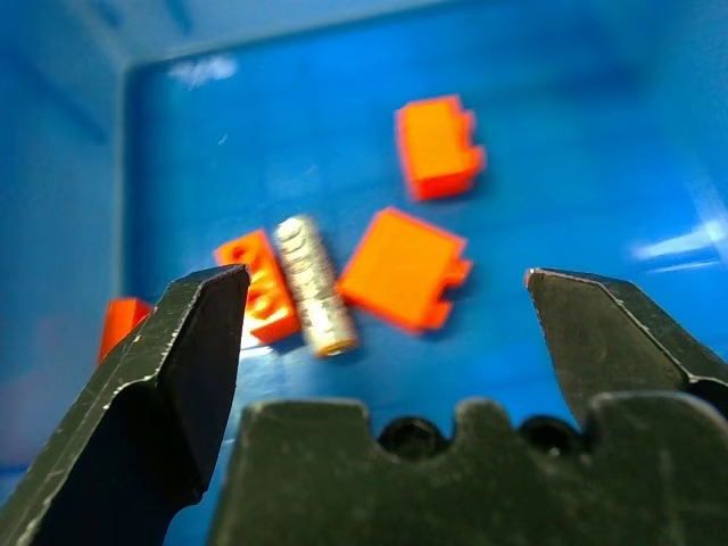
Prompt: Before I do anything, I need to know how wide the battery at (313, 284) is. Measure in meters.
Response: approximately 0.016 meters

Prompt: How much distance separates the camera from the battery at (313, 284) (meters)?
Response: approximately 0.152 meters

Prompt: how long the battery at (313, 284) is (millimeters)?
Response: approximately 51 millimeters

